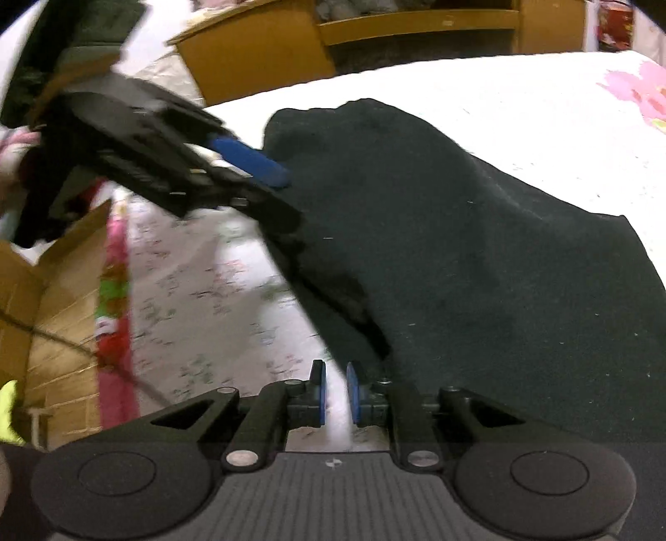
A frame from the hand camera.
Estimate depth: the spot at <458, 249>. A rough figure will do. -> 17 cm.
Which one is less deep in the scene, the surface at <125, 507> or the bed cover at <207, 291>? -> The surface at <125, 507>.
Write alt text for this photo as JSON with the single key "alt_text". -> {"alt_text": "Two black grippers with blue-lined fingers near a dark cloth spread on a white floral-patterned cover"}
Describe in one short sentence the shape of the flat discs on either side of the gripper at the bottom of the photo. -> The flat discs are round.
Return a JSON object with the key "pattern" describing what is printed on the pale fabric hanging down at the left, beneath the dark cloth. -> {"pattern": "small scattered floral print"}
